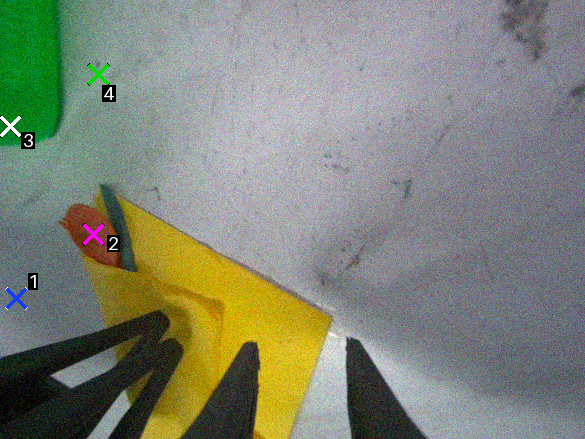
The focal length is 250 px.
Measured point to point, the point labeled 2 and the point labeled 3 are 10.1 centimetres apart.
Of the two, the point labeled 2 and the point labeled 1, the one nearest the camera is the point labeled 2.
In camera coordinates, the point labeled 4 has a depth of 18.9 centimetres.
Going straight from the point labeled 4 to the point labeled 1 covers 25.9 centimetres.
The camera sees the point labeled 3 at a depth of 18.9 centimetres.
